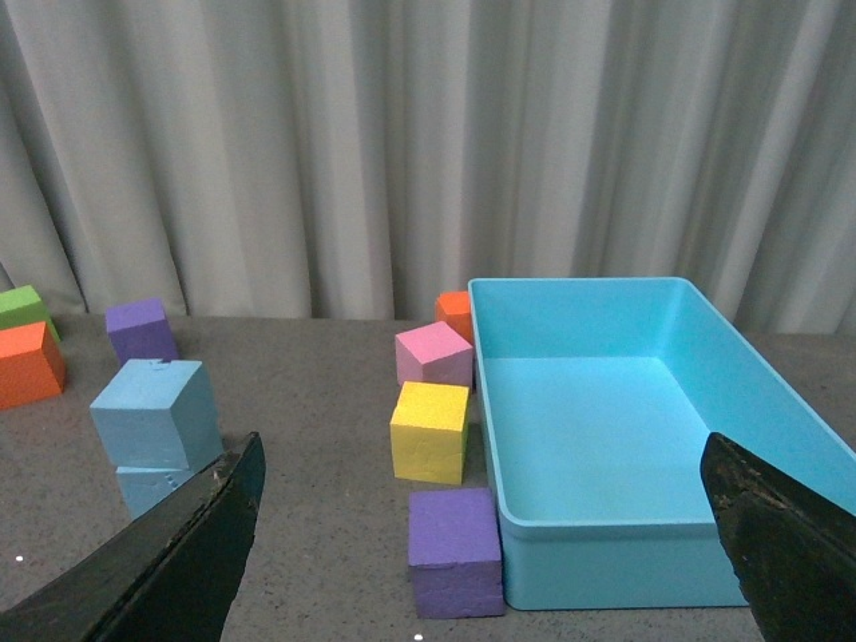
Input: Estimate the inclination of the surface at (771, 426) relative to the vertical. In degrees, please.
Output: 3
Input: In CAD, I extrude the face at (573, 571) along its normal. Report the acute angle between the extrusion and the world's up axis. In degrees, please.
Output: 86
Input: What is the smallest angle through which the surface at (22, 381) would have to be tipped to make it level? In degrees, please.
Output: 89
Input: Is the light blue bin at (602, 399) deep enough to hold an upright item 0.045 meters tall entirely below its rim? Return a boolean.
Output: true
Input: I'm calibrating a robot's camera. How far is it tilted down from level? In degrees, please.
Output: 29
